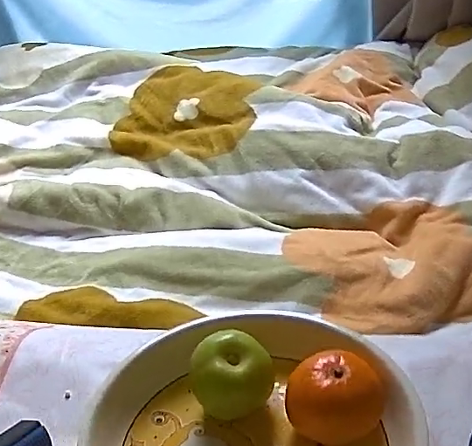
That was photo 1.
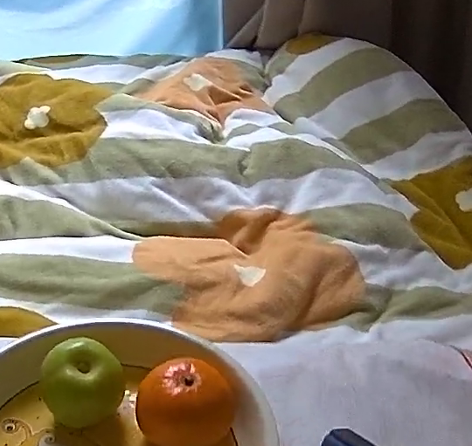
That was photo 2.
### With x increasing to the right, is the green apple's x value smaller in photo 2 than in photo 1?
yes

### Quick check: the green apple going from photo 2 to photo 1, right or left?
right

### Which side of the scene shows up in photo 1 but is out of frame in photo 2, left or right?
left

